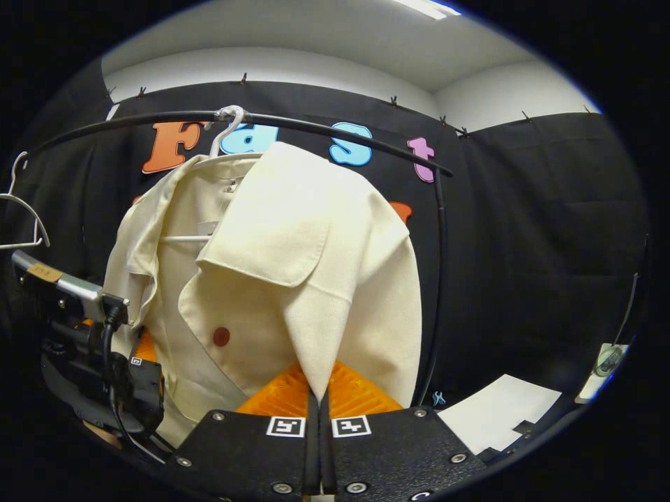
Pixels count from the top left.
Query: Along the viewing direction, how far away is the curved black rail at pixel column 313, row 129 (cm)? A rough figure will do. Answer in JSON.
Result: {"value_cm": 28}
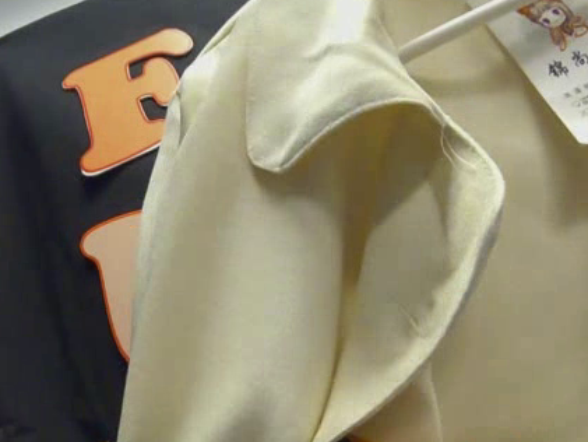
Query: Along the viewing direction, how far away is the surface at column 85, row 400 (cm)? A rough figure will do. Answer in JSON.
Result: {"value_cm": 64}
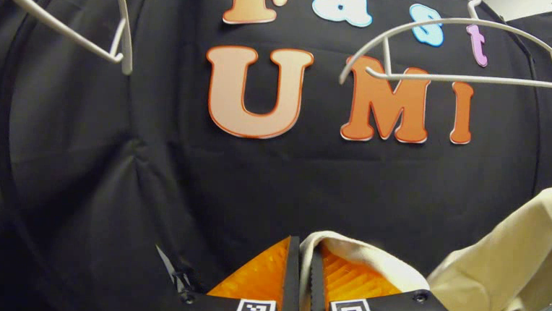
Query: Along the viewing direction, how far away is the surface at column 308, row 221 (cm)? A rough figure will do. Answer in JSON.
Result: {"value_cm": 74}
